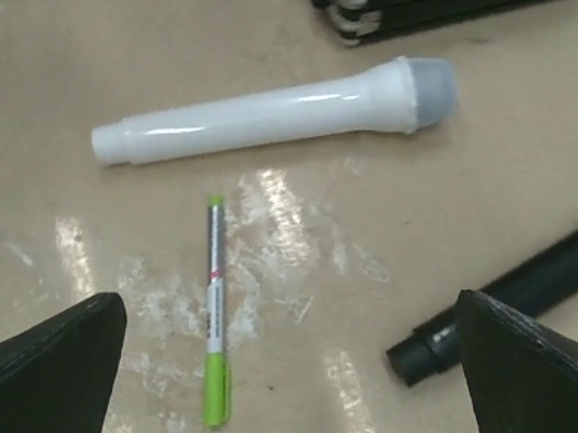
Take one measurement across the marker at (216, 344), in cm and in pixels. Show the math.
Real span ≈ 14.2 cm
Edges: (216, 197), (216, 426)
Apparent span = 426 − 197 = 229 px
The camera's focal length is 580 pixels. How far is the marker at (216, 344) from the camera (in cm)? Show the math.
Depth = focal length × real span / apparent span = 580 × 14.2 / 229 = 36.0 cm
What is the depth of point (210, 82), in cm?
40.8
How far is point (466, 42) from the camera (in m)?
0.420
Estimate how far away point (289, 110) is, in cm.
36.4
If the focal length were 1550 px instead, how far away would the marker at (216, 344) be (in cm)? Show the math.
Depth = focal length × real span / apparent span = 1550 × 14.2 / 229 = 96.1 cm
